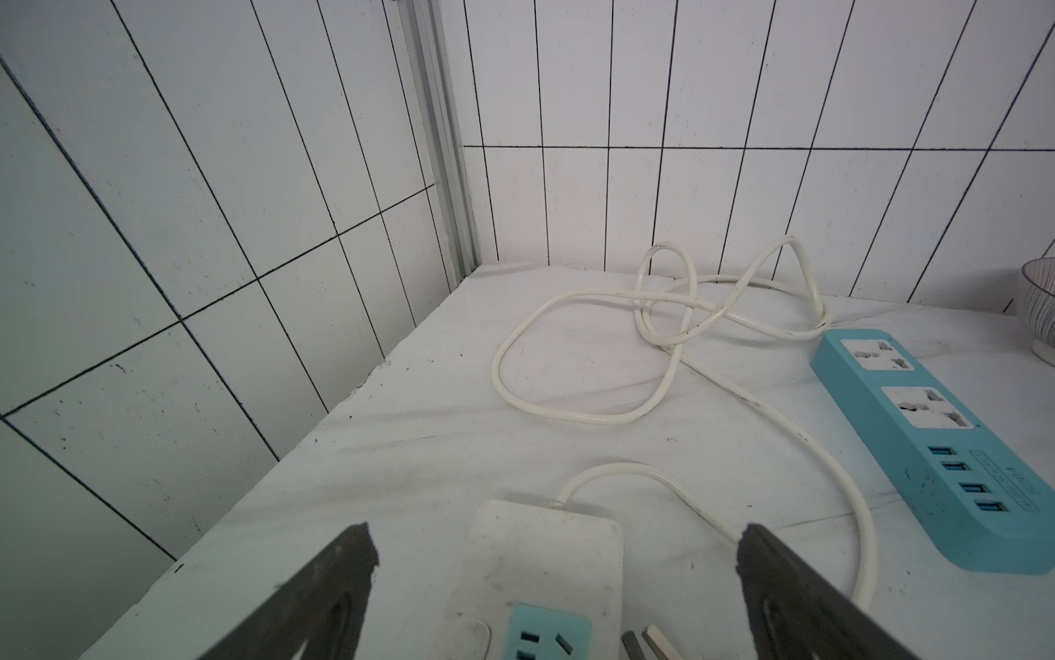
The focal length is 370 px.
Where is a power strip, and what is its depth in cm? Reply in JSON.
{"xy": [976, 496], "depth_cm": 18.1}
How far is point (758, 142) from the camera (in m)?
0.35
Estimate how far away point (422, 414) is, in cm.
28.2
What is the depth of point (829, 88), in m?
0.32
